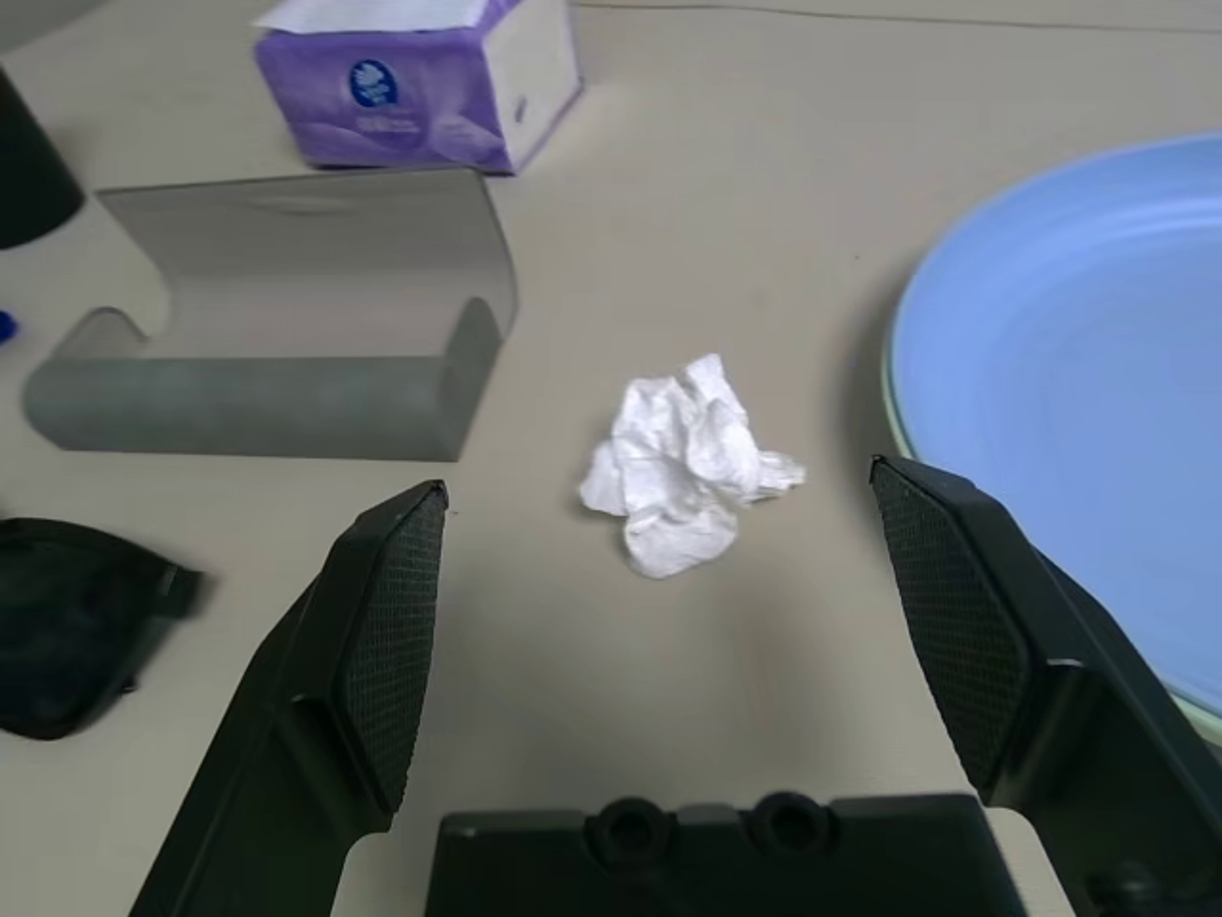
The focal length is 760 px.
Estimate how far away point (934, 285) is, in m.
0.213
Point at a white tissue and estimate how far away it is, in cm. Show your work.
Position in the image: (680, 459)
Edge pixels: (625, 394), (734, 539)
Apparent span = sqrt((734 - 625)^2 + (539 - 394)^2) = 181 px
Physical span: about 4.8 cm
Depth = focal length * physical span / apparent span = 760 * 4.8 / 181 = 20.2 cm
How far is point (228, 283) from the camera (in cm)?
30.5
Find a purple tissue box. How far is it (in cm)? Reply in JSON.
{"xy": [478, 96], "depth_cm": 32.4}
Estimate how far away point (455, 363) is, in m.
0.231
